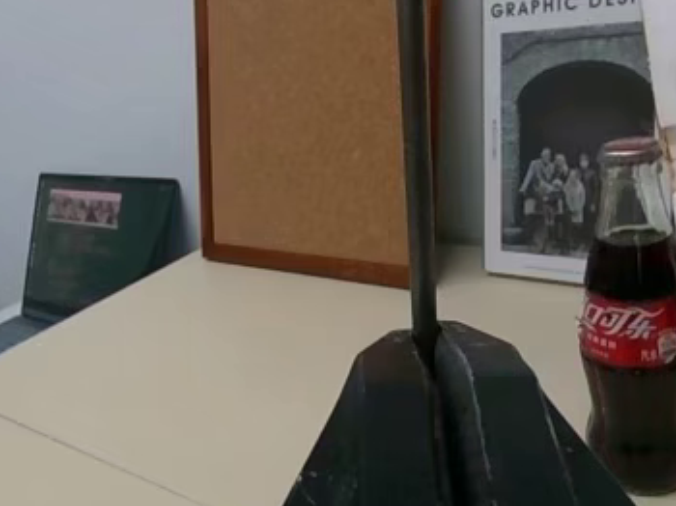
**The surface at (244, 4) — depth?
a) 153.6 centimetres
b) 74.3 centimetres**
b

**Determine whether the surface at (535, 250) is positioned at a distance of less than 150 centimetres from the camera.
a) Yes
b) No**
a

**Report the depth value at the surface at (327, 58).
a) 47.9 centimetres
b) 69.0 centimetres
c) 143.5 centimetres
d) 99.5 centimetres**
b

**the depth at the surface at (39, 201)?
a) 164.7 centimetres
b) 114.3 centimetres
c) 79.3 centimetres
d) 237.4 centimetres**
b

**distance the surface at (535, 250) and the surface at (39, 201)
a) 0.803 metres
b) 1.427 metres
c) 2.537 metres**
a

